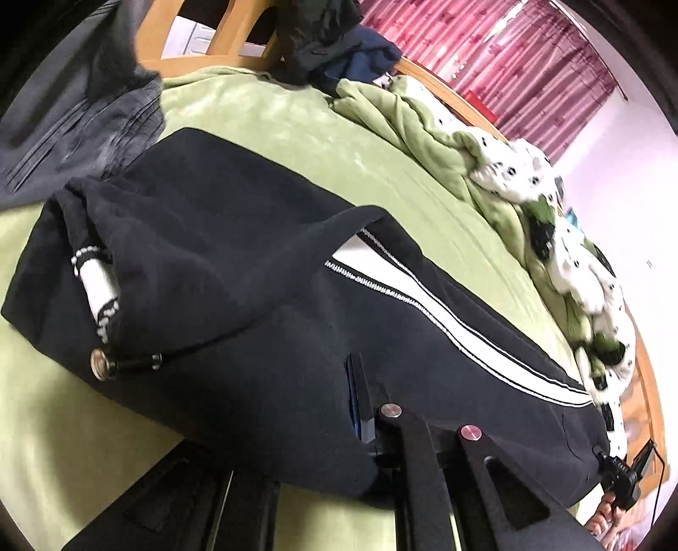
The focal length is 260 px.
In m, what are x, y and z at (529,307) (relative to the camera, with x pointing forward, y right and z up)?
(0.485, 0.451, -0.028)

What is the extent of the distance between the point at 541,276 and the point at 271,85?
0.919 m

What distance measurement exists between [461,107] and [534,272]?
61.5cm

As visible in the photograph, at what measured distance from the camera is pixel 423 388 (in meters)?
0.148

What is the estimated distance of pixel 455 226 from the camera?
1.507ft

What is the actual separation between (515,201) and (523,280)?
23.1 centimetres

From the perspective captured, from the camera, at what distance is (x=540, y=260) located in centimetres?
61.6

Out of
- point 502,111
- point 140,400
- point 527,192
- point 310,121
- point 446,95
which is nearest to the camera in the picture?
point 140,400

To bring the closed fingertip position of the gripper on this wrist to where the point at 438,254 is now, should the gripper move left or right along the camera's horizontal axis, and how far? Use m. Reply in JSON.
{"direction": "right", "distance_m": 0.144}

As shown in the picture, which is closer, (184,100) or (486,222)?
(184,100)

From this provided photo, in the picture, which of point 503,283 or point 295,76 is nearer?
point 503,283

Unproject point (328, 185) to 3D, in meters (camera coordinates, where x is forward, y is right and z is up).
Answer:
(0.297, -0.008, 0.132)

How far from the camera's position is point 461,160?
1.838 feet

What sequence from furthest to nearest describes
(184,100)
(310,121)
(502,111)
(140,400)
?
(502,111) > (310,121) > (184,100) > (140,400)

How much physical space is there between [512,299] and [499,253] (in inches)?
6.51

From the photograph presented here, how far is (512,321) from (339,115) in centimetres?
60.7

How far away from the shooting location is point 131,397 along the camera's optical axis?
67 mm

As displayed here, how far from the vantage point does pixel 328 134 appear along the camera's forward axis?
16.26 inches

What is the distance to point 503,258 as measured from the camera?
541 millimetres

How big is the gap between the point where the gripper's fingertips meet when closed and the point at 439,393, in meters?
0.076

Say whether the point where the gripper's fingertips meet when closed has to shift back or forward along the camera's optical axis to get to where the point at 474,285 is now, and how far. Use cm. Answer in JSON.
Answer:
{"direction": "forward", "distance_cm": 22.7}

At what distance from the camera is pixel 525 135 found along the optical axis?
1.542 metres

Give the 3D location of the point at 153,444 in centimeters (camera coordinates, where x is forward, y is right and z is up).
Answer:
(8.6, -8.5, -7.0)

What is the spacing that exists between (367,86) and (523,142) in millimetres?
483

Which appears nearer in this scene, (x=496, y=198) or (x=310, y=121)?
(x=310, y=121)

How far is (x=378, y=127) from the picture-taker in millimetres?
552

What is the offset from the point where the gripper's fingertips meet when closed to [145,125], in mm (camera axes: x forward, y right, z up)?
(52, -207, 221)
